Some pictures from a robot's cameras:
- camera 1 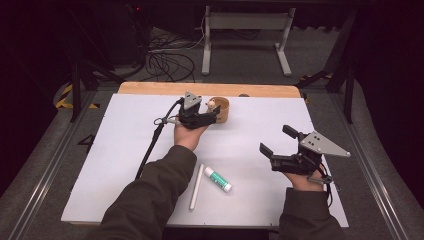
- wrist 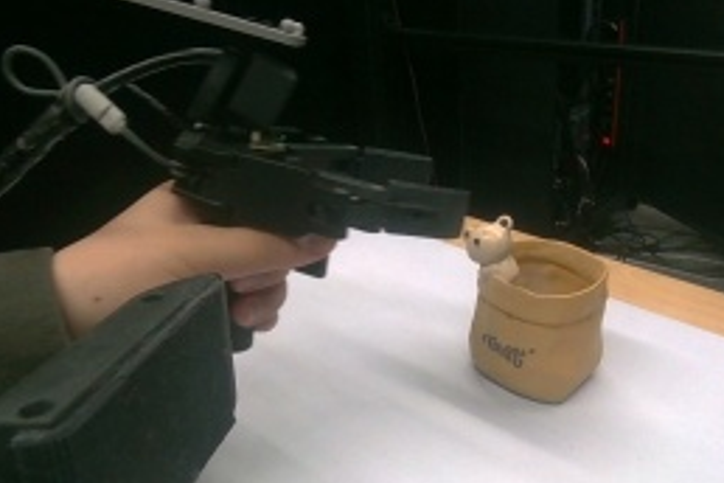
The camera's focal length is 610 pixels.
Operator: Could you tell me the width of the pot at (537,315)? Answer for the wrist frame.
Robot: 76 millimeters.
